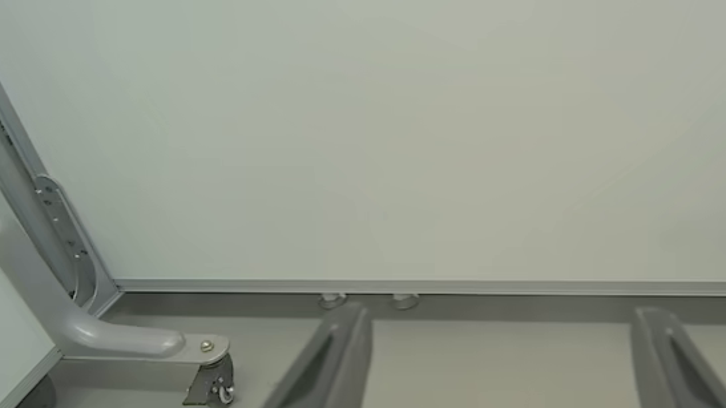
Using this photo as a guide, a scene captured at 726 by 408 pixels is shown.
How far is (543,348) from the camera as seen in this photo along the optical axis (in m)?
0.692

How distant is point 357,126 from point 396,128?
40 mm

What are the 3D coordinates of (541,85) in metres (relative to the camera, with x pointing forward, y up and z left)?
(0.577, 0.106, -0.160)

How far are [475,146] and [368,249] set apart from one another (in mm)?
179

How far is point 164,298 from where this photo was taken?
3.045 feet

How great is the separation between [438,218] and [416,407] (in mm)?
200

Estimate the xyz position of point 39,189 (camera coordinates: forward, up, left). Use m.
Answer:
(0.797, 0.013, 0.357)

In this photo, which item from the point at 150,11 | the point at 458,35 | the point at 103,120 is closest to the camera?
the point at 458,35

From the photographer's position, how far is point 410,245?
0.711 m

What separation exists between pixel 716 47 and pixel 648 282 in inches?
9.85

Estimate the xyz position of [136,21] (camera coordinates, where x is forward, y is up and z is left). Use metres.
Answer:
(0.667, 0.168, 0.207)

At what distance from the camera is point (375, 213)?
2.298ft

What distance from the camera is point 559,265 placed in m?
0.666

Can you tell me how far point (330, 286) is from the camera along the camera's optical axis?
2.545ft

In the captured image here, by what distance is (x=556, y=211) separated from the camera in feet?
2.085

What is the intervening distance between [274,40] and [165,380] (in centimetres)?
41.6

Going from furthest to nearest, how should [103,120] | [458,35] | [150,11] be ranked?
[103,120] → [150,11] → [458,35]

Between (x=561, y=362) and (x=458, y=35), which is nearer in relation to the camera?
(x=458, y=35)

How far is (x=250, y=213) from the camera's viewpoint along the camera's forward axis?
0.749 meters

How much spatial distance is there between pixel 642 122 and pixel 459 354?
1.059 ft

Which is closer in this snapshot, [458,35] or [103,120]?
[458,35]

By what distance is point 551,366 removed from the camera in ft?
2.177

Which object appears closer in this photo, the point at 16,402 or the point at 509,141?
the point at 509,141
